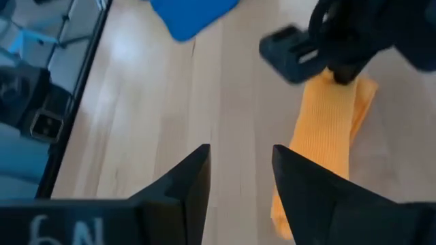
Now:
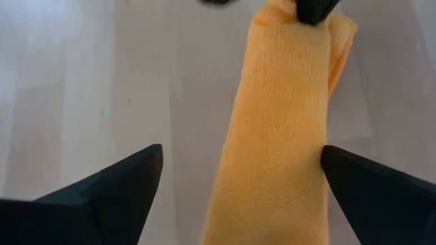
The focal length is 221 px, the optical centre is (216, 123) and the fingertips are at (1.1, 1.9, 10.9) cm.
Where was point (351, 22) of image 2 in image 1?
[373, 82]
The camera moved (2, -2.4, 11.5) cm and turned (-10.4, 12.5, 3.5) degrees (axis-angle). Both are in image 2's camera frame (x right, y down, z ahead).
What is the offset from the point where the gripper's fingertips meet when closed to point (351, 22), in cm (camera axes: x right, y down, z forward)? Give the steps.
Same point in image 1: (373, 82)
Lens distortion: small
Without the rotation = (373, 82) rotated by (10.4, -12.5, -3.5) degrees = (311, 38)
Shift in x = 311 - 351 = -40 px
Pixels from centre = 311 - 216 = 95 px
Depth = (focal length * move right - pixels from centre * move ahead) / shift = (221 * 2 - 95 * 11.5) / (-40) = (442 - 1092.5) / (-40) = -650.5 / (-40) = 16.3 cm
Right of the camera = (x - centre x) * depth / focal length = (351 - 216) * 16.3 / 221 = 10.0 cm
Down from the camera = (y - centre y) * depth / focal length = (22 - 123) * 16.3 / 221 = -7.4 cm
From the fingertips = (right, down, depth) - fingertips = (10.0, -7.4, 16.3) - (1.1, 1.9, 10.9) = (8.9, -9.3, 5.4) cm
Between the fingers? no
